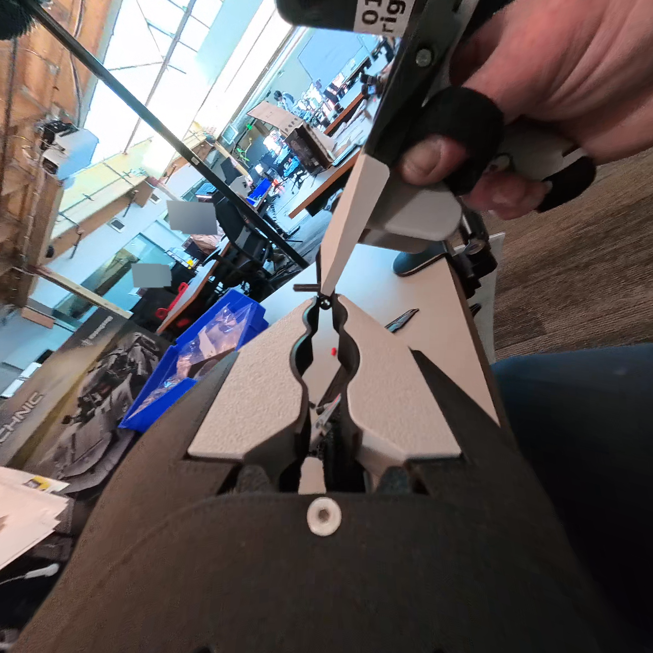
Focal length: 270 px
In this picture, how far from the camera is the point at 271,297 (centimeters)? 67.8 centimeters
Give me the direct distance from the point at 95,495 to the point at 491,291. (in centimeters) 83.4 centimeters
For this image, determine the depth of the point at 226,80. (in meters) 4.986 meters
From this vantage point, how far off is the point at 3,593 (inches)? 13.6 inches
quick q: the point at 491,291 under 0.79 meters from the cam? yes
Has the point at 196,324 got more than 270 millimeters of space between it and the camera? yes
